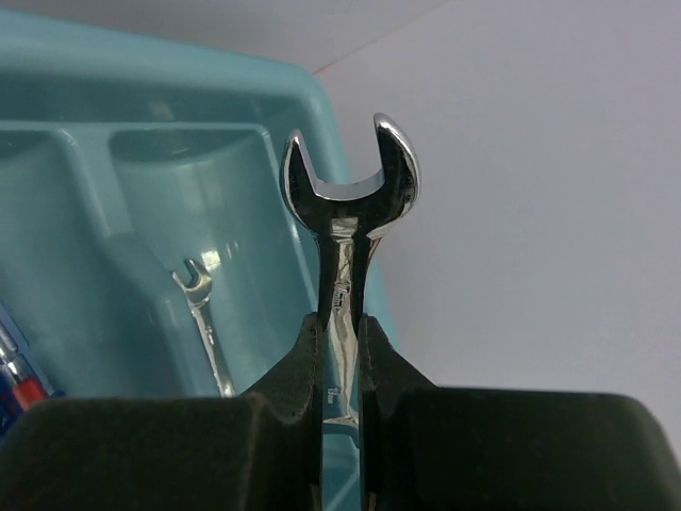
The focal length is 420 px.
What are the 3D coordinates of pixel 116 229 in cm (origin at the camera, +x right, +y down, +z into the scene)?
(-10.2, -1.3, 18.5)

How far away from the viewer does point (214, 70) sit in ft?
0.64

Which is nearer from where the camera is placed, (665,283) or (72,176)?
(72,176)

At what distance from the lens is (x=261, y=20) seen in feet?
0.83

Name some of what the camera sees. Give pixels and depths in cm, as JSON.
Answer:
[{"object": "silver open-end wrench", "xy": [347, 203], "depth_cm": 11.0}]

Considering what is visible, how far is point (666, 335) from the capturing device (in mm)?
255

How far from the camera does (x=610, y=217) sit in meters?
0.26

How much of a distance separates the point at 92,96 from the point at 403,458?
186mm

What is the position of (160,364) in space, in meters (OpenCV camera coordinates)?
(-0.082, 0.047, 0.185)

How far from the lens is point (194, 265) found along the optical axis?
25.8 cm

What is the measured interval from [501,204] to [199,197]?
201mm

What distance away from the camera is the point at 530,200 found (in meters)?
0.28

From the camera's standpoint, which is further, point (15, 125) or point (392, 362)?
point (15, 125)

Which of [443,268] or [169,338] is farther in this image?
[443,268]

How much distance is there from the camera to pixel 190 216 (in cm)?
26.0

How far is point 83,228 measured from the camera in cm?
18.4

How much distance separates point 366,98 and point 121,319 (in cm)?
23.0

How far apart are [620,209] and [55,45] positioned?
0.954ft
